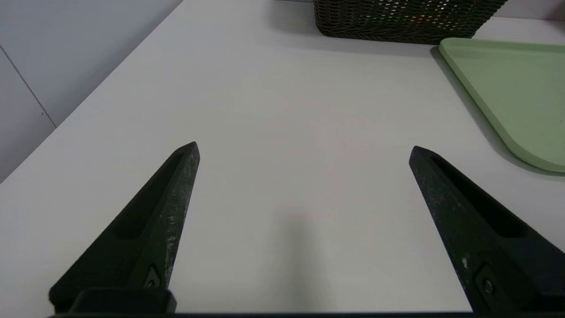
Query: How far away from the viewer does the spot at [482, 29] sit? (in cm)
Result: About 48.4 cm.
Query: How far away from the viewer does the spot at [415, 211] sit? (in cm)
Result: About 21.3 cm.
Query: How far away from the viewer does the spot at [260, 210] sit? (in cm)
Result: About 20.8 cm.
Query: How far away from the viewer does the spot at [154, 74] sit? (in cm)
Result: About 33.7 cm.
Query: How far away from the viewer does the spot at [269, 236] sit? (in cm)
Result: About 19.4 cm.
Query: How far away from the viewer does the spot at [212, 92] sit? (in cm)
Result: About 31.5 cm.
